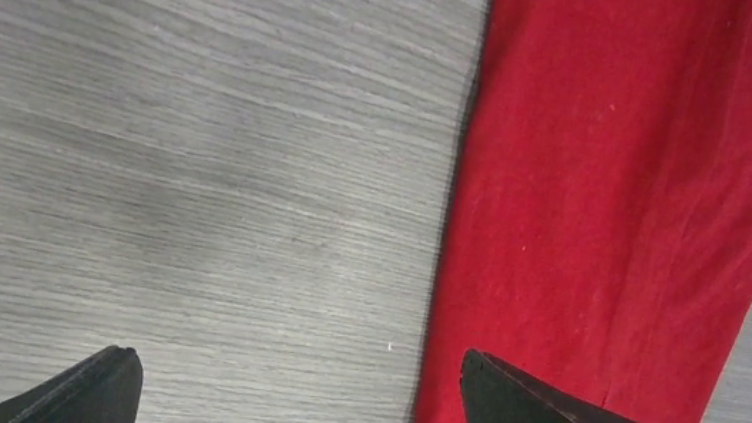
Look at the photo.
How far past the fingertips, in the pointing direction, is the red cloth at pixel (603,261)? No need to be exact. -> 11 cm
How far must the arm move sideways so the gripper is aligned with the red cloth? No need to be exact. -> 15 cm right
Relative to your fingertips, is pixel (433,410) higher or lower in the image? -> lower
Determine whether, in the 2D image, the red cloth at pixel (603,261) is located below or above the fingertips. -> above
